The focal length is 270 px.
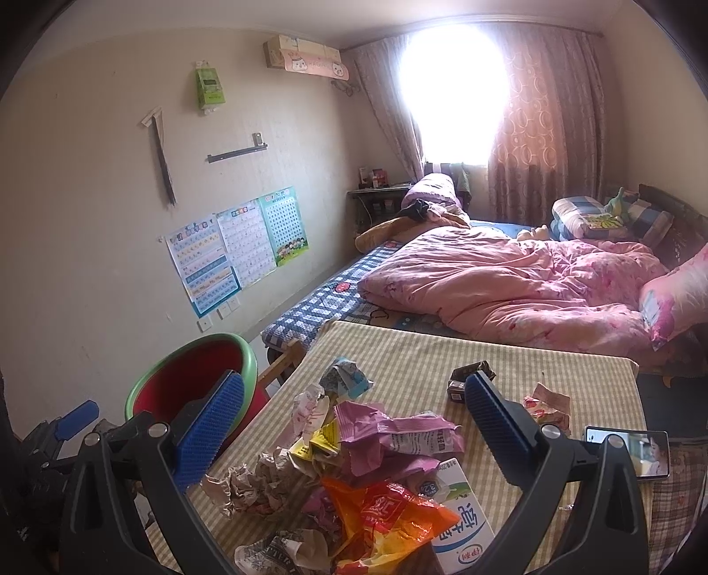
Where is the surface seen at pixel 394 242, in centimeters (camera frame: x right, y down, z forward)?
(26.5, -37.6, 178.9)

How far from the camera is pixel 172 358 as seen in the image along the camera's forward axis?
41.6 cm

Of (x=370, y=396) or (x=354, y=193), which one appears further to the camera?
(x=354, y=193)

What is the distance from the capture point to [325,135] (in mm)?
2294

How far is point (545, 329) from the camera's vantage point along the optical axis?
2.104ft

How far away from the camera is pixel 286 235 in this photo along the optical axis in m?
2.120

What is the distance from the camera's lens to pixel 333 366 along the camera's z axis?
0.356m

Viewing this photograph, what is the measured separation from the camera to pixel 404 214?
1775mm

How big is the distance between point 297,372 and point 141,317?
4.595ft

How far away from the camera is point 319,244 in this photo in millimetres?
2481

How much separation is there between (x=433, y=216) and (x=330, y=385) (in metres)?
1.531

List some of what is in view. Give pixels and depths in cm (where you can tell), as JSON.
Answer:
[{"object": "phone", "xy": [649, 455]}, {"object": "checked table", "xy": [398, 354], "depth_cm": 40.7}, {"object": "pink-quilted bed", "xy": [509, 283], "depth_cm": 86.5}]

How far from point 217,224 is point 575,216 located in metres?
2.253

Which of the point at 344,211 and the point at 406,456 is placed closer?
the point at 406,456

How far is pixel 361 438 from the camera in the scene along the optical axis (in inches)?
7.94

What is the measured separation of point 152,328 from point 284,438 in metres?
1.505

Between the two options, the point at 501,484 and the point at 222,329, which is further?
the point at 222,329

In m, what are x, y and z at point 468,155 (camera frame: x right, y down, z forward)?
(1.119, -1.412, 2.243)
